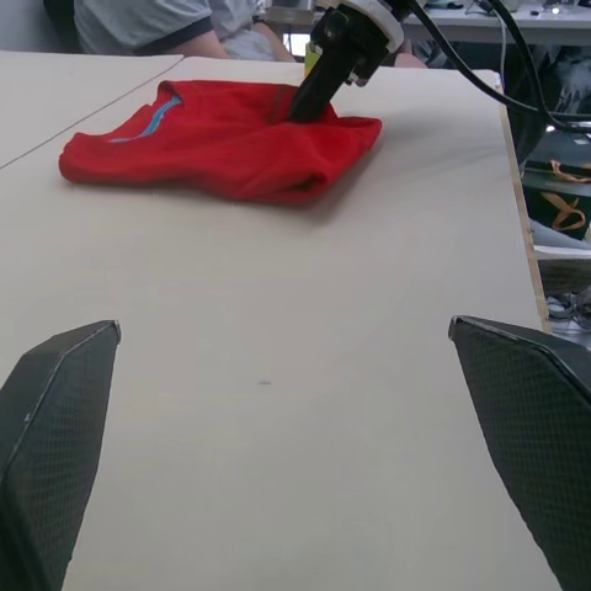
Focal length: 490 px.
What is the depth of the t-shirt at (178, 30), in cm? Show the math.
Real size ≈ 33.7 cm
Edge pixels: (78, 30), (251, 30)
Size in pixels = 251 - 78 = 173 px
Depth = focal length * real size / size in pixels = 490 * 33.7 / 173 = 95.5 cm
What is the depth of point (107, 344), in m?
0.093
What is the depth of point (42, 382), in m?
0.067
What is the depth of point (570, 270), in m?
0.809
